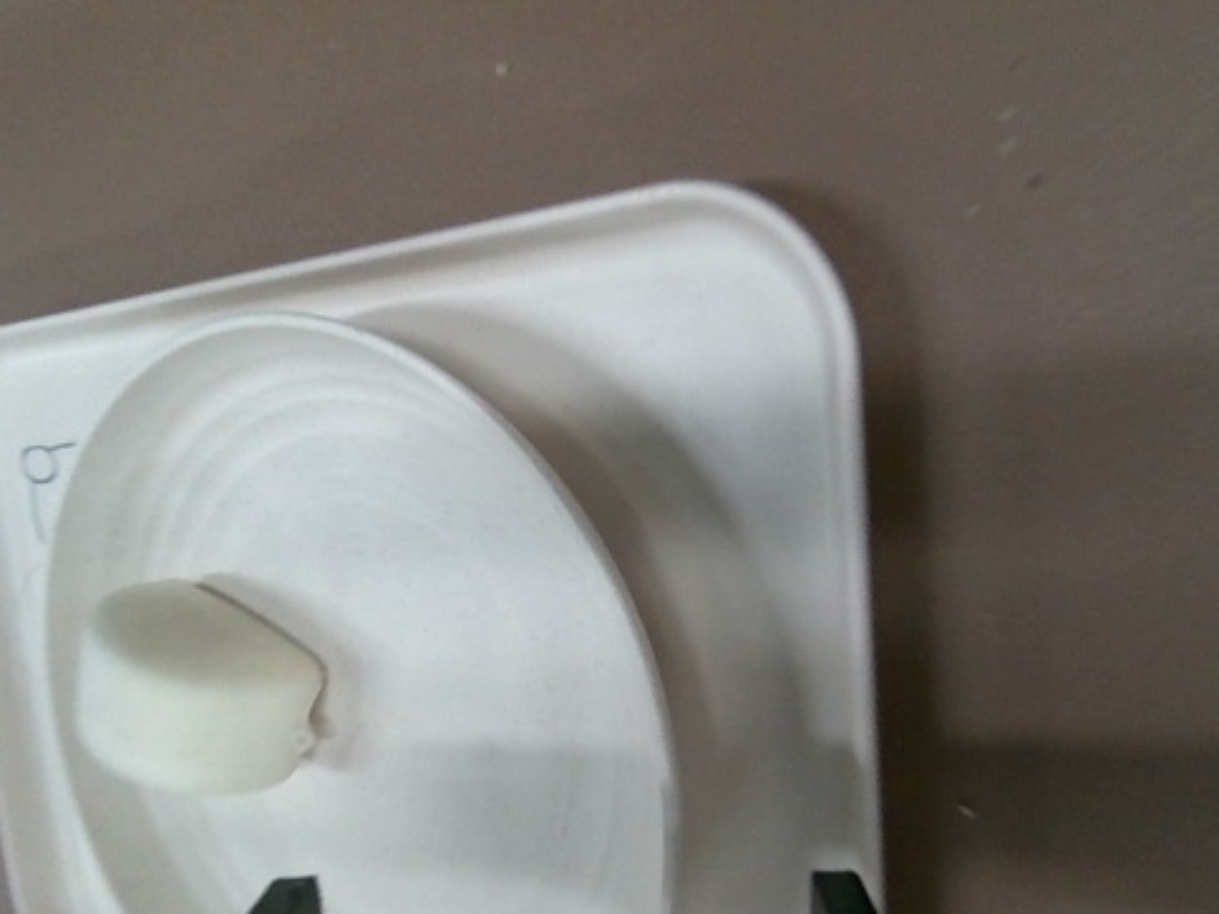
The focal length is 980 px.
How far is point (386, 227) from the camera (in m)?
0.23
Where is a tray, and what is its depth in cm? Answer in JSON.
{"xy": [789, 441], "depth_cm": 18.4}
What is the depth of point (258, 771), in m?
0.24
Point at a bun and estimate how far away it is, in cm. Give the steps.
Location: (197, 683)
Opposite edges: (80, 672), (319, 706)
Size in the image = sqrt((319 - 80)^2 + (706 - 672)^2) = 241 px
Real size ≈ 5.6 cm
Distance = focal length * real size / size in the image = 980 * 5.6 / 241 = 22.8 cm
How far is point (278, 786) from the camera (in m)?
0.27
